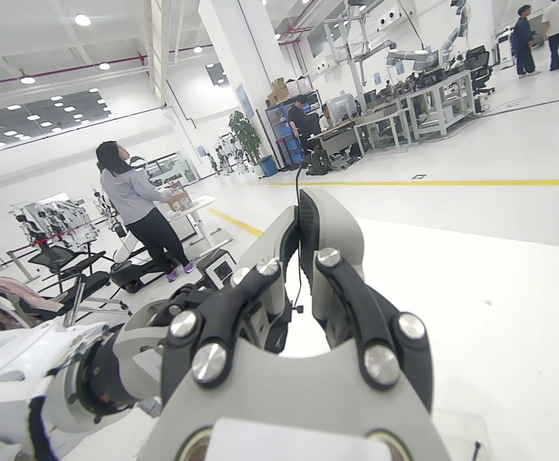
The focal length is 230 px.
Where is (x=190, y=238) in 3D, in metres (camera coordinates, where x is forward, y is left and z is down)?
(3.928, 1.436, 0.091)

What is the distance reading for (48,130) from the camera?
5791mm

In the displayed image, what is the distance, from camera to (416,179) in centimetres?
243.1

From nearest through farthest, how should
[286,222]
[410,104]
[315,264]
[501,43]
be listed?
[315,264]
[286,222]
[410,104]
[501,43]

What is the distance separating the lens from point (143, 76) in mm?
6291

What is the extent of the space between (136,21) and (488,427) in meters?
7.716

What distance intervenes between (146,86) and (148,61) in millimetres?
652

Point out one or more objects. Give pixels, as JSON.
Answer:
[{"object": "tie", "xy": [297, 188]}]

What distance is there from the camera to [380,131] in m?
3.967

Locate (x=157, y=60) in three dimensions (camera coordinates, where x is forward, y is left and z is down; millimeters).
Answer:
(5706, 3158, -4456)

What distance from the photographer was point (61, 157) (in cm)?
591.0

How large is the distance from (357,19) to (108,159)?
4.234 metres

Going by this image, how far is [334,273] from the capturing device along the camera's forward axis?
0.092m

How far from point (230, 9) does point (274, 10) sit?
7.390ft

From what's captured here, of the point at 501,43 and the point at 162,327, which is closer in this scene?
the point at 162,327

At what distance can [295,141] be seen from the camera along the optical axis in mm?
4656

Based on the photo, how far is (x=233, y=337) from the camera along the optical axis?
78 millimetres

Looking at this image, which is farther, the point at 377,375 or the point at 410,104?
the point at 410,104
